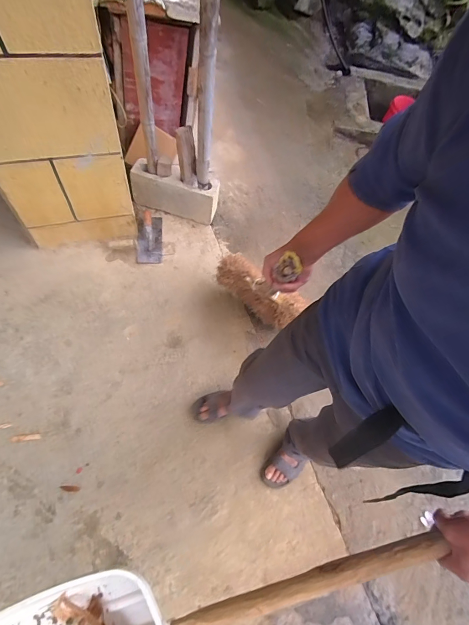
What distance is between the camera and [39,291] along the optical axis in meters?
1.365

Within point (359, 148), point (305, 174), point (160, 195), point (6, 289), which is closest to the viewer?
point (6, 289)

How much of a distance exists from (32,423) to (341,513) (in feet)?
3.669

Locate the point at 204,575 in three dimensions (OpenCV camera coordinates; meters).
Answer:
(-0.093, 0.804, 1.001)

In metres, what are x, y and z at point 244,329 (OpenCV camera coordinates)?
(0.041, 0.070, 1.376)

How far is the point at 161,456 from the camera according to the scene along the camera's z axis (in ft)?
3.713

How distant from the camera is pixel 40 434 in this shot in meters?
1.117

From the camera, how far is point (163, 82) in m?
1.425

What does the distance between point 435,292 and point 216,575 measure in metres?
1.142

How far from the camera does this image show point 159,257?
148.6 centimetres

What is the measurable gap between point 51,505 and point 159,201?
1267mm

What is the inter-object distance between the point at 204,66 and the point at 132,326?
3.075 feet

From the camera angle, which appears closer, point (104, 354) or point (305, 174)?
point (104, 354)

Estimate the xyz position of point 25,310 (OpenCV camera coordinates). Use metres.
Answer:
(-0.839, -0.008, 1.313)

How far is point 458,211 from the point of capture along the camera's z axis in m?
0.215

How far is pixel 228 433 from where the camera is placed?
3.918 feet

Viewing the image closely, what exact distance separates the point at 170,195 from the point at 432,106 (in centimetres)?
140.1

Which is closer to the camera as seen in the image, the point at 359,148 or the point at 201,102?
the point at 201,102

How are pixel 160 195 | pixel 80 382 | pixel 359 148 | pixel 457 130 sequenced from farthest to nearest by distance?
pixel 359 148 → pixel 160 195 → pixel 80 382 → pixel 457 130

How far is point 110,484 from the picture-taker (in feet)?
3.532

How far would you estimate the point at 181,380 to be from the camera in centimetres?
125.8

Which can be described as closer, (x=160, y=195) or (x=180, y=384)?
(x=180, y=384)

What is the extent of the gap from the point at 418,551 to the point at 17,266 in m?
1.611
